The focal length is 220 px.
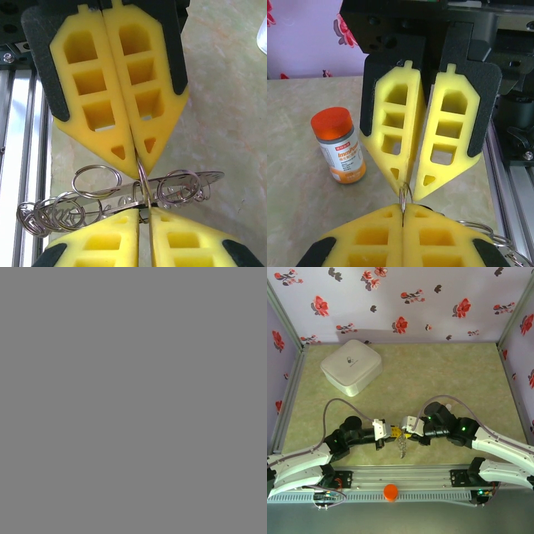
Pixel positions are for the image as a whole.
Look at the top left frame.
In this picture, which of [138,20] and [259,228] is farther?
[259,228]

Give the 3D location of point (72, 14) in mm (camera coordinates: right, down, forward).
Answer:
(-21, -40, 73)

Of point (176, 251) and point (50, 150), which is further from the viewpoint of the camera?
point (50, 150)

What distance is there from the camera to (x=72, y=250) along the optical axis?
0.201ft

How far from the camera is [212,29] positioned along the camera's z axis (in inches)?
15.02

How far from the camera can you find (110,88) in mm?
78

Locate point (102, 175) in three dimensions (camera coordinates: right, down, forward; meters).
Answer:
(-0.036, 0.049, 0.258)

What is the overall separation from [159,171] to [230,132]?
0.384 feet

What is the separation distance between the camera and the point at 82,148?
26.9 cm

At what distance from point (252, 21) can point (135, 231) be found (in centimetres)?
46.9

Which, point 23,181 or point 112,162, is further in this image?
point 23,181

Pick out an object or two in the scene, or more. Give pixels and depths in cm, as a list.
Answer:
- tabletop (227, 111): 31.1 cm

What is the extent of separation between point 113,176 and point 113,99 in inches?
7.54

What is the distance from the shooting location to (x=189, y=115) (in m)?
0.303

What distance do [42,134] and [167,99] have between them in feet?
0.762

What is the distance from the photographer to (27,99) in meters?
0.294

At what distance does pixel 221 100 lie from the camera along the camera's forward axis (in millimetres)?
319

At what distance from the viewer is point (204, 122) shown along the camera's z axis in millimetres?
301
